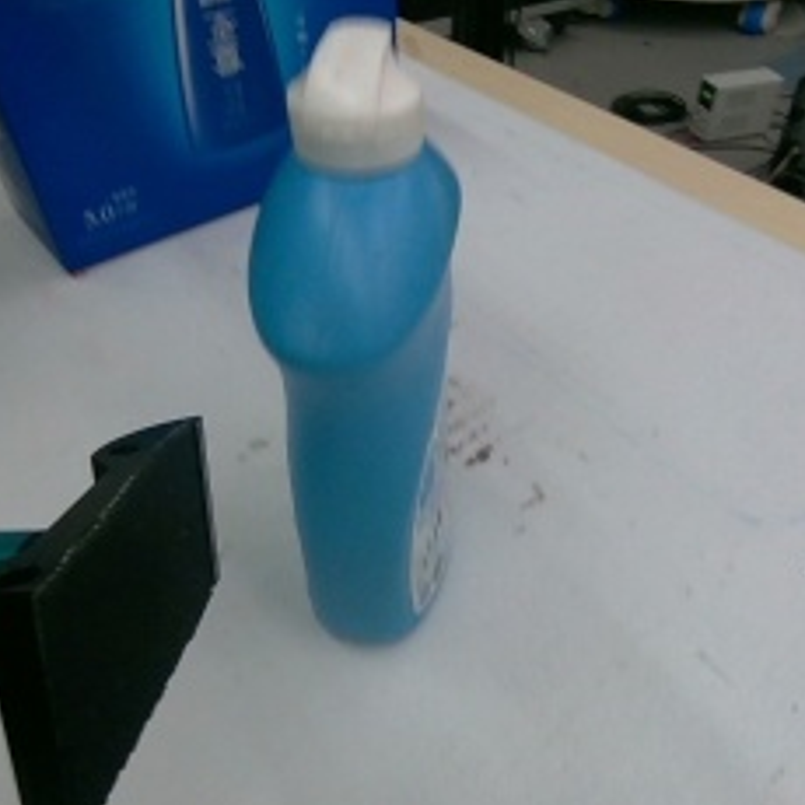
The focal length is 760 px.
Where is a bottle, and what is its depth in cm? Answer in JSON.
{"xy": [358, 208], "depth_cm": 17.9}
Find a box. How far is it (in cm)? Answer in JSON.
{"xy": [120, 82], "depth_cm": 40.8}
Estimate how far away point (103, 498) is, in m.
0.079
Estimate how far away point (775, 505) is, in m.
0.332
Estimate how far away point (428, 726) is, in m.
0.266
